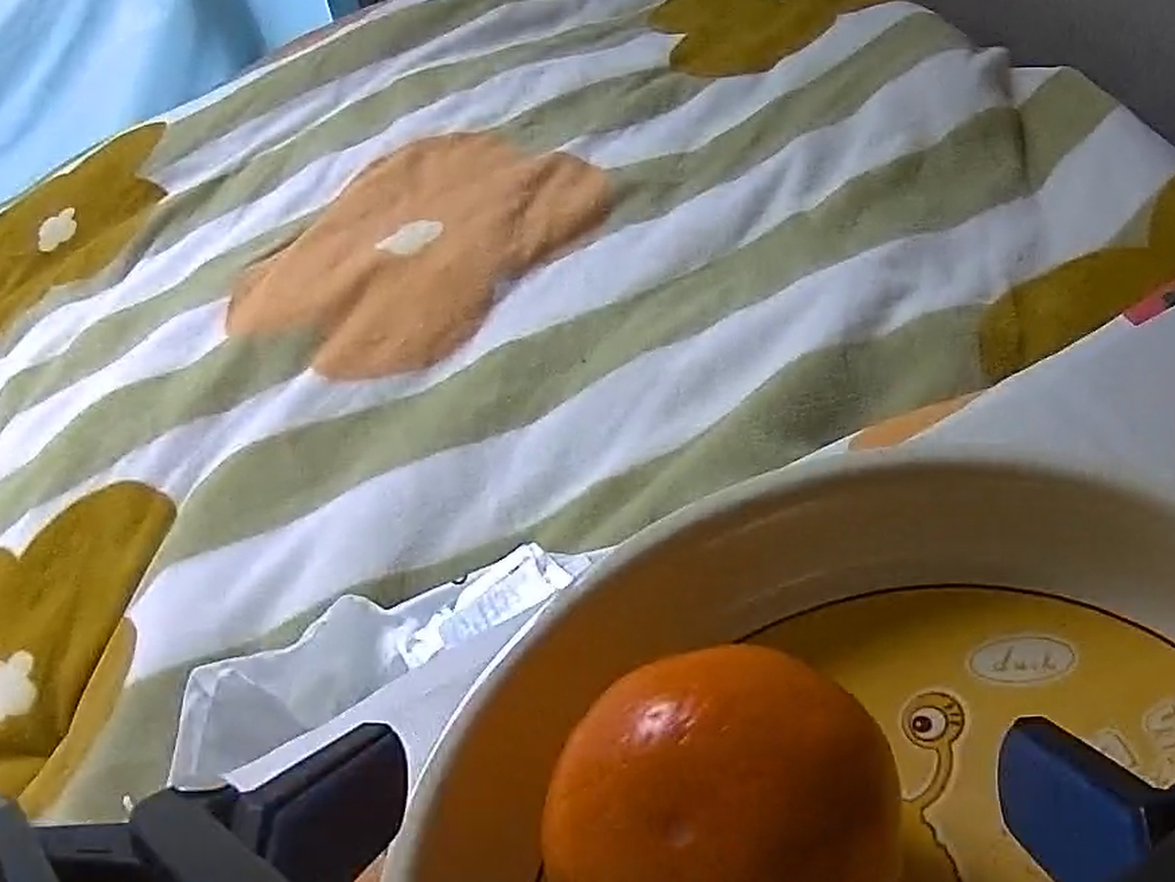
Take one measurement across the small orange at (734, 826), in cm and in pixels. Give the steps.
Physical size ≈ 5.8 cm
Opposite edges: (541, 826), (898, 826)
Size in pixels = 898 − 541 = 357 px
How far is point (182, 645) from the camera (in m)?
0.473
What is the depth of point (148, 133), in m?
0.886
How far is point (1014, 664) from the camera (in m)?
0.205
